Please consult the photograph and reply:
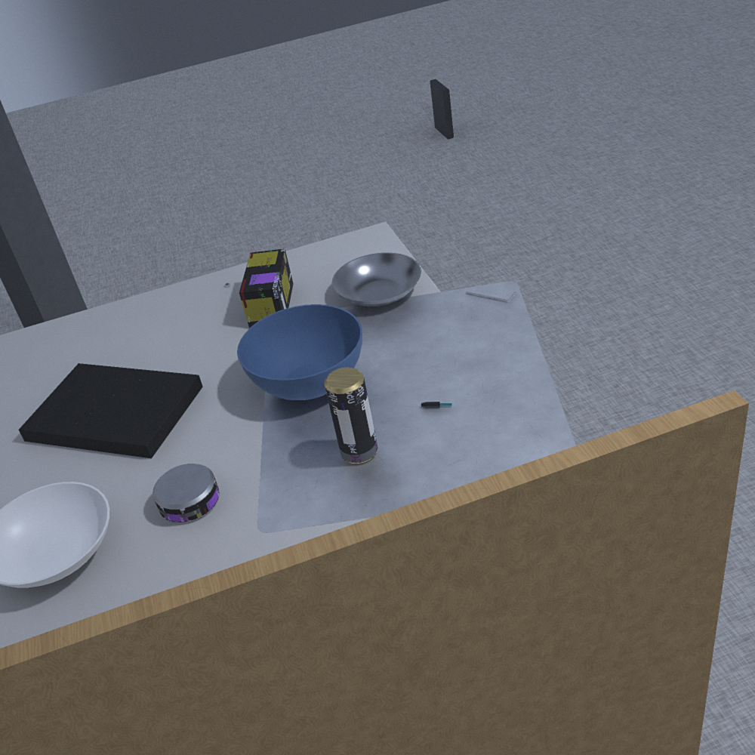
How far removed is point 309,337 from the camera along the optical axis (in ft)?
4.72

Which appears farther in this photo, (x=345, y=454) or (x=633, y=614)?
(x=345, y=454)

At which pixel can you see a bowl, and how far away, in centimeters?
(50, 533), 121.0 centimeters

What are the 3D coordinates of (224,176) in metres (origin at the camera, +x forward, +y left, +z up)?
(4.020, 0.688, 0.906)

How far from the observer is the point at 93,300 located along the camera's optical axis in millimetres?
3315

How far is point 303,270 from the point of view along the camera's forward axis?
1667mm

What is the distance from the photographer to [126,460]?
1.31m

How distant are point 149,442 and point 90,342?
1.204 feet

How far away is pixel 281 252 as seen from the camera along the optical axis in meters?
1.58

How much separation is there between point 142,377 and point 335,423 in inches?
15.71

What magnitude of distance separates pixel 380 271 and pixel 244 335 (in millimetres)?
330

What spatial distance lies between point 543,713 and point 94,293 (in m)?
2.80

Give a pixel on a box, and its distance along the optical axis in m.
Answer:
(266, 285), 1.498 m

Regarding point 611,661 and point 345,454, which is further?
point 345,454

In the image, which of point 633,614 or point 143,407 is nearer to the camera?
point 633,614

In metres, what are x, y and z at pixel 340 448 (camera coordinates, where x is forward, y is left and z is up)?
(1.226, 0.050, -0.097)

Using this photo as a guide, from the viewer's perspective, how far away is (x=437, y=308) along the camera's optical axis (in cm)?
150.4

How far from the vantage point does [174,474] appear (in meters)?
1.22

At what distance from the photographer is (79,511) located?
48.03 inches
